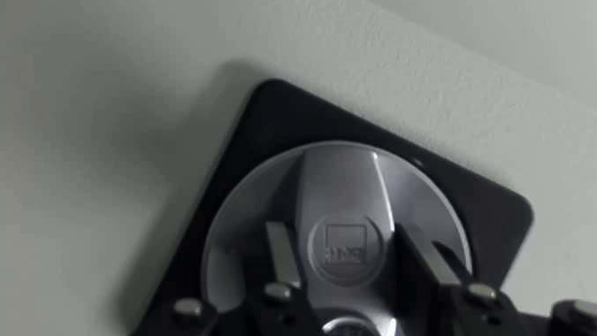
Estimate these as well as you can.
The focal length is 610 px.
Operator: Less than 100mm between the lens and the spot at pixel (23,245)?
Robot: no
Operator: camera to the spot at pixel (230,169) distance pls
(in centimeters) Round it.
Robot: About 21cm.
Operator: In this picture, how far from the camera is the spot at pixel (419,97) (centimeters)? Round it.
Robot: Close to 23cm.
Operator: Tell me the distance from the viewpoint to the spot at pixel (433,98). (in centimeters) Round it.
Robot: Close to 23cm.
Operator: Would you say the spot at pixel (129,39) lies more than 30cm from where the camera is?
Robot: no
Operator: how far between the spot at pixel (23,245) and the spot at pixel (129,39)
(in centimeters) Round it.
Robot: Somewhere around 9cm.
